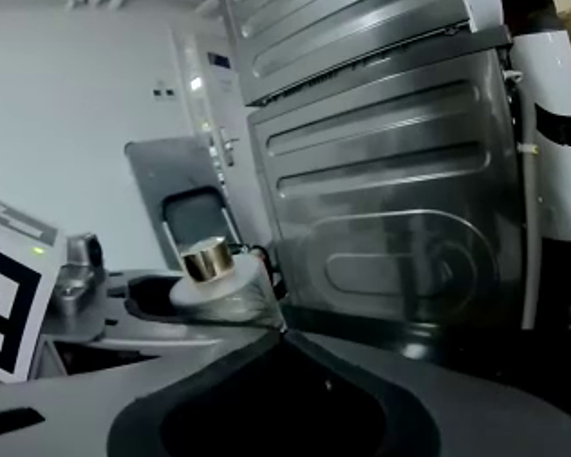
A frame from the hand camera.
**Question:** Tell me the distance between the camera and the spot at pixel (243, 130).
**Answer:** 2.34 m

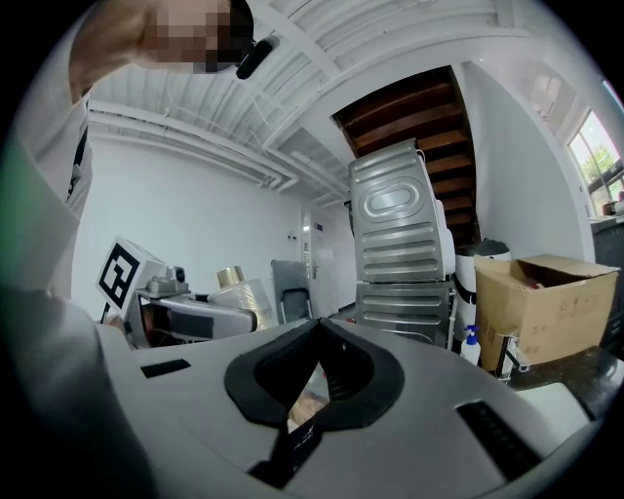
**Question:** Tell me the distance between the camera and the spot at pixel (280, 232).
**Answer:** 2.21 m

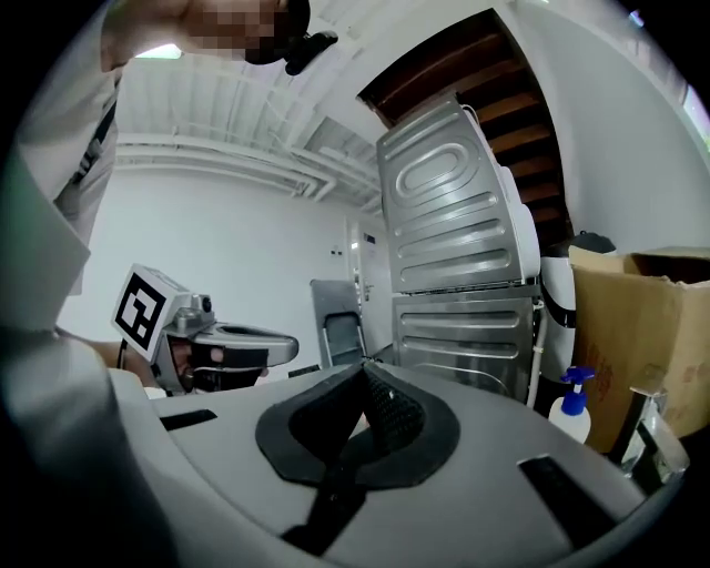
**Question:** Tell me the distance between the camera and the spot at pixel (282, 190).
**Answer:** 1.84 m

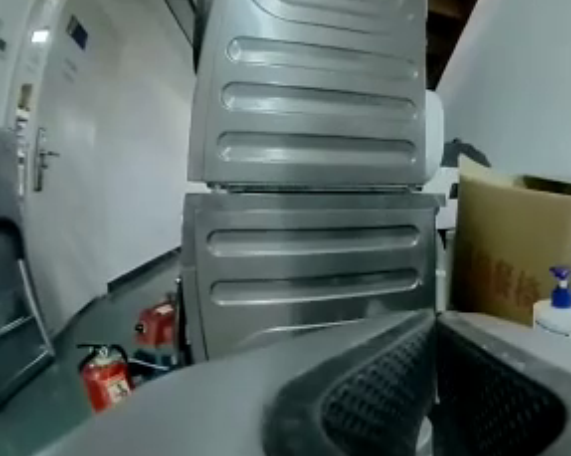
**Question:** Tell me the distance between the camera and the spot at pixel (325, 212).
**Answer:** 0.59 m

